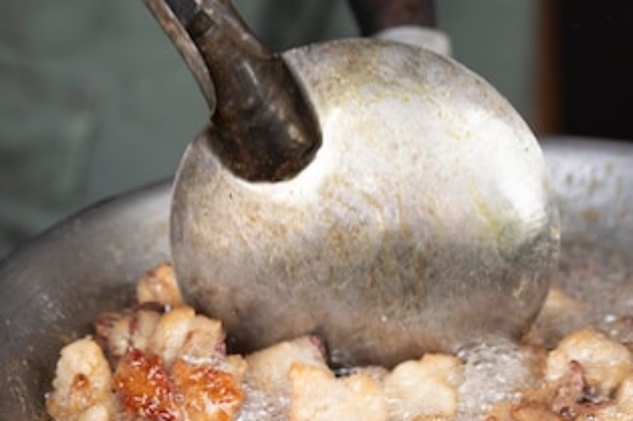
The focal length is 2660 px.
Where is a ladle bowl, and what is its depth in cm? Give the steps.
Position in the image: (375, 216)
Endpoints: (174, 260), (545, 176)
Span in pixels = √((545 - 174)² + (260 - 176)²) = 380 px
Actual span ≈ 12.0 cm
Distance = focal length × actual span / span in pixels = 2660 × 12.0 / 380 = 84.0 cm
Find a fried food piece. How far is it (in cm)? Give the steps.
Position in the image: (178, 393)
Endpoints: (113, 377), (238, 409)
Span in pixels = √((238 - 113)² + (409 - 377)²) = 129 px
Actual span ≈ 4.0 cm
Distance = focal length × actual span / span in pixels = 2660 × 4.0 / 129 = 82.5 cm
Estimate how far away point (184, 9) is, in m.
0.829
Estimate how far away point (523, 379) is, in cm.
84.2
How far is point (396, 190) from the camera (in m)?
0.834
